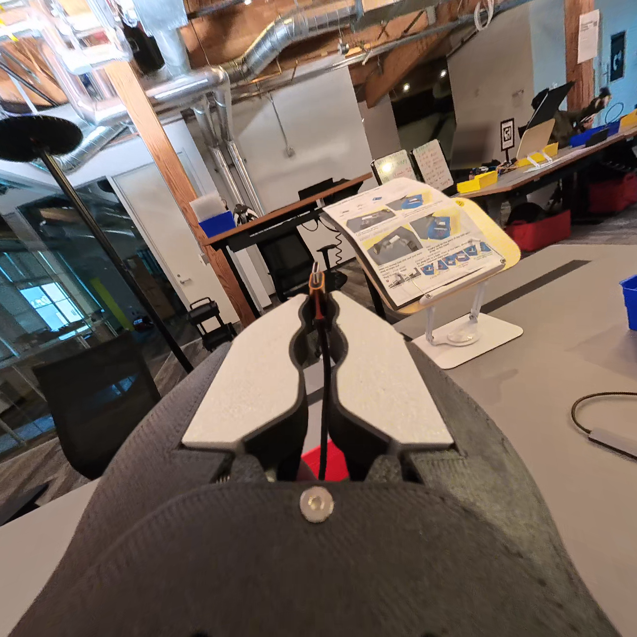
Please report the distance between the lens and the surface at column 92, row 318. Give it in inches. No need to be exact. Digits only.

163

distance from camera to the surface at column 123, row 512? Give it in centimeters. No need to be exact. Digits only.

5

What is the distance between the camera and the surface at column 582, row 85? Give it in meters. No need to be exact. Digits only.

3.23

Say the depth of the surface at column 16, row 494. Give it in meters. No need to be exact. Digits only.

2.17

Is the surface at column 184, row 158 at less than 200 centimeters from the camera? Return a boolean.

false

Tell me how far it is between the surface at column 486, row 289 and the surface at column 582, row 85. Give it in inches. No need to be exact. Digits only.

176

